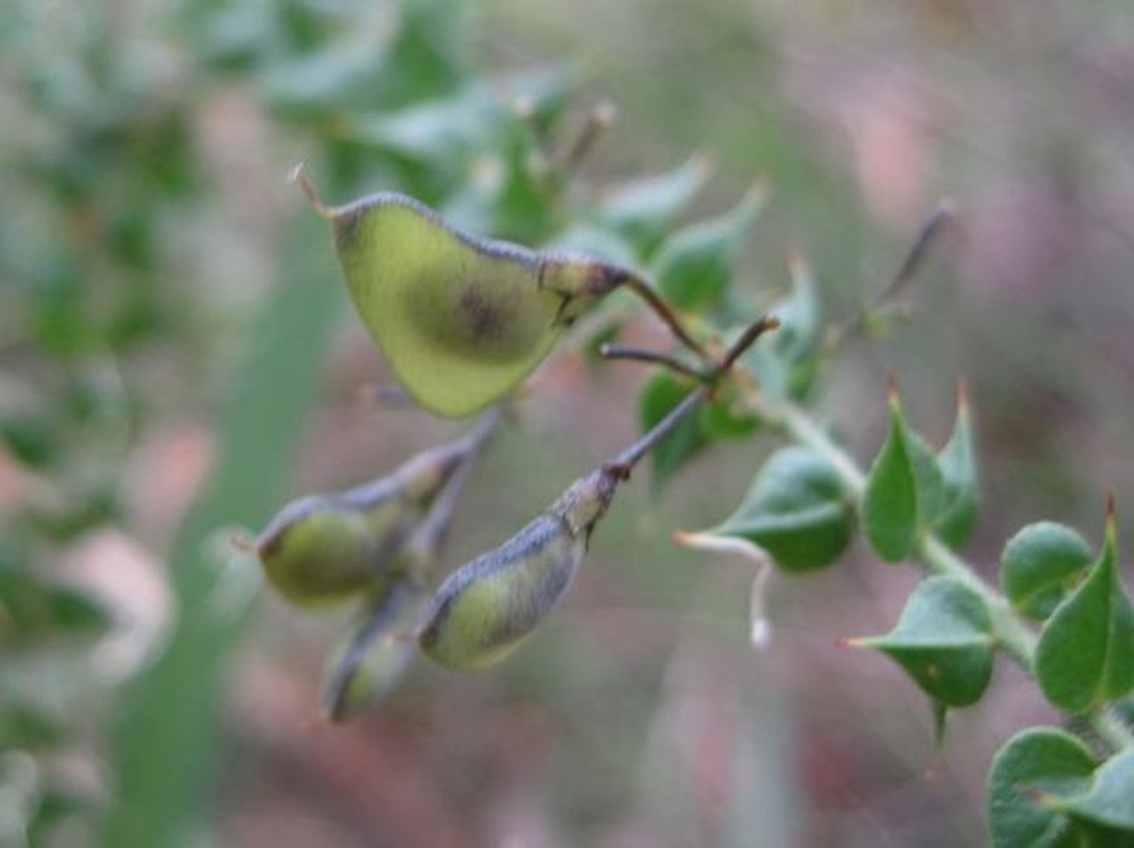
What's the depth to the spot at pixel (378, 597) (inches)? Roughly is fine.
~4 inches
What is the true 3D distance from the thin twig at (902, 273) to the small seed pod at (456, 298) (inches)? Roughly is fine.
~1 inch
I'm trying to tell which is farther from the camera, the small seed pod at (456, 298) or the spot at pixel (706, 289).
the spot at pixel (706, 289)
